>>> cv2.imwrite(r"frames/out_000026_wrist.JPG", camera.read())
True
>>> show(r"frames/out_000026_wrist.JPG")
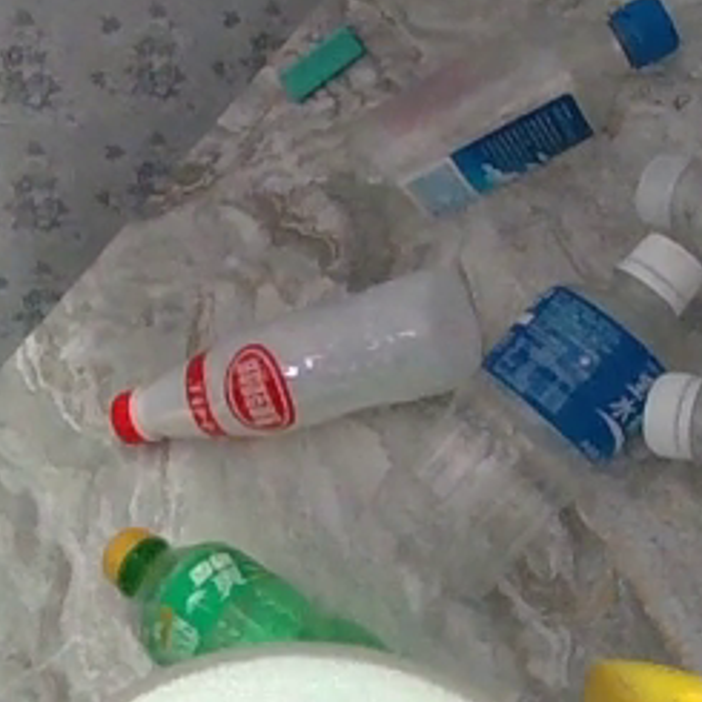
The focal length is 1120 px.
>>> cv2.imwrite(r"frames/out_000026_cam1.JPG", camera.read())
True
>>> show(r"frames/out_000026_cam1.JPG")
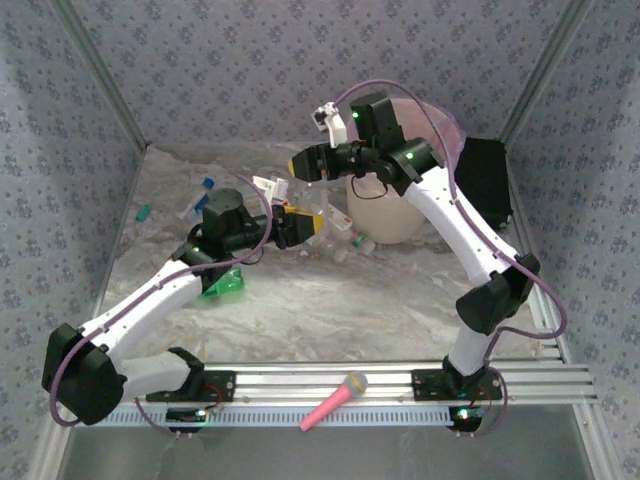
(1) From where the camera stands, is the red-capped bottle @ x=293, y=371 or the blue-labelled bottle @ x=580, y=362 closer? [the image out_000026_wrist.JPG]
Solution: blue-labelled bottle
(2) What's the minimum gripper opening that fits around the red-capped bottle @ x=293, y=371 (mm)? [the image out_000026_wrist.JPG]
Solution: 51
